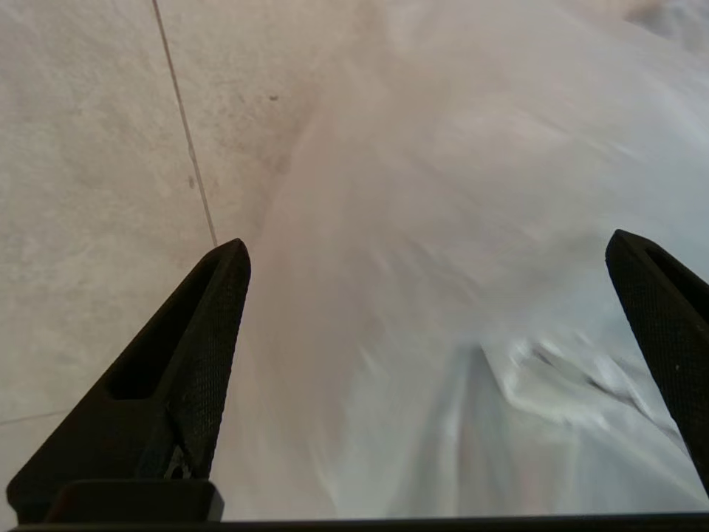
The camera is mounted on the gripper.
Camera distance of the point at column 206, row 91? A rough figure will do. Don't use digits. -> Four hundred four millimetres.
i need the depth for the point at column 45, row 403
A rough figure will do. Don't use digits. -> Four hundred seventy-four millimetres.
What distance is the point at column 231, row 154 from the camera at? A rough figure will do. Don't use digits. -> Four hundred nineteen millimetres.
